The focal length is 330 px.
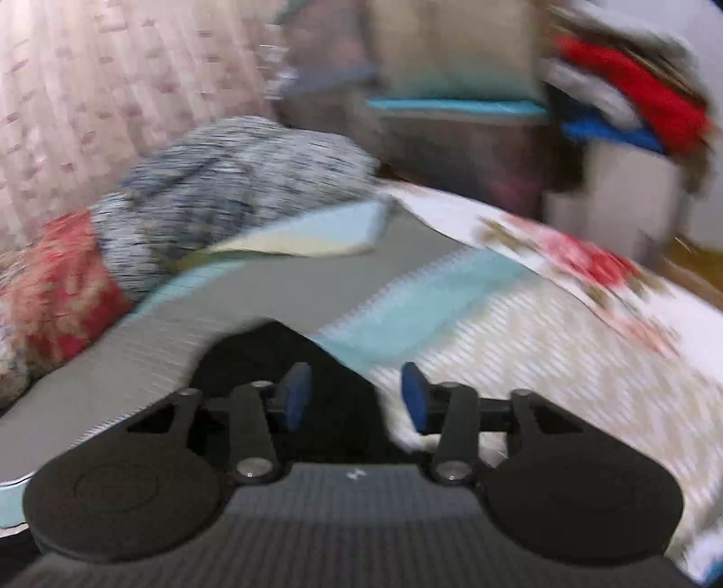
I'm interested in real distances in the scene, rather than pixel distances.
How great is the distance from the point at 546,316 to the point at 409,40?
45.1 cm

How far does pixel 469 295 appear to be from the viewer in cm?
30.7

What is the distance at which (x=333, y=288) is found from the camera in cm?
39.7

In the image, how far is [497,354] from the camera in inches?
9.55

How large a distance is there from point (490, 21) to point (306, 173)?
384mm

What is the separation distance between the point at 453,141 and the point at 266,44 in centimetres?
89.7

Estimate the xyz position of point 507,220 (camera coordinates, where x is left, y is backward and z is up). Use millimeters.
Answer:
(-202, -407, 91)

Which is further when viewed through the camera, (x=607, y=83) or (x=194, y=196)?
(x=194, y=196)

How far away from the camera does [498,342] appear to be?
0.251m

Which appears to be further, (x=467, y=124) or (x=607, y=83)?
(x=467, y=124)

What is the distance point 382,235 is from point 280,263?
154 millimetres

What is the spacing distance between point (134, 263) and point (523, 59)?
0.664 metres

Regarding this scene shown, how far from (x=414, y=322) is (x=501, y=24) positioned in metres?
0.376

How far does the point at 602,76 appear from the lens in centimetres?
22.5

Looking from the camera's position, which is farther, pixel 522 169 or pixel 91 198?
pixel 91 198

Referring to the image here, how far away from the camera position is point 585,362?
20.6cm

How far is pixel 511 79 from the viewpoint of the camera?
1.102ft

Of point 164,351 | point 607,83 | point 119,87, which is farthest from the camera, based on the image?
point 119,87

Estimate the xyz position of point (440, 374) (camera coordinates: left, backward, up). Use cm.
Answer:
(-6.6, -24.7, -6.5)

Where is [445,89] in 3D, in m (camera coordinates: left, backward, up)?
(-0.140, -0.437, 0.304)

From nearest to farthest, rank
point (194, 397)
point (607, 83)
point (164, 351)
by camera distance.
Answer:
point (194, 397)
point (607, 83)
point (164, 351)

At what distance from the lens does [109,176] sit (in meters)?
0.887

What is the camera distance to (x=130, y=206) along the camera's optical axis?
1.738ft
